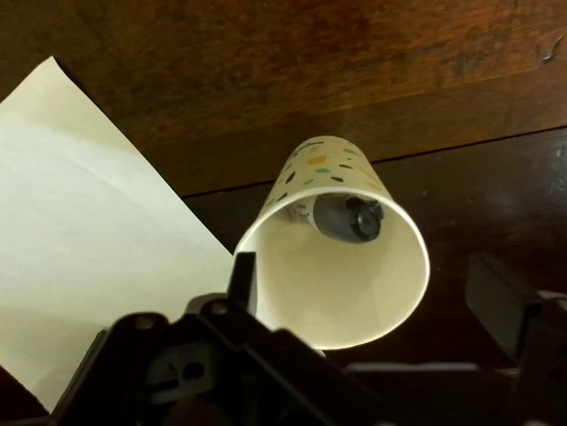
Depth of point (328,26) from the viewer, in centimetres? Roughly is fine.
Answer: About 25 cm.
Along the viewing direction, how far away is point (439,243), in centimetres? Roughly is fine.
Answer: About 32 cm.
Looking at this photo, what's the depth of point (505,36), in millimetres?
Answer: About 243 mm.
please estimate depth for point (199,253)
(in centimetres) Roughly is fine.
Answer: About 34 cm.
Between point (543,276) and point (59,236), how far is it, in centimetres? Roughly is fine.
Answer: About 37 cm.
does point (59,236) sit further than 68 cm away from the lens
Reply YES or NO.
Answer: NO.
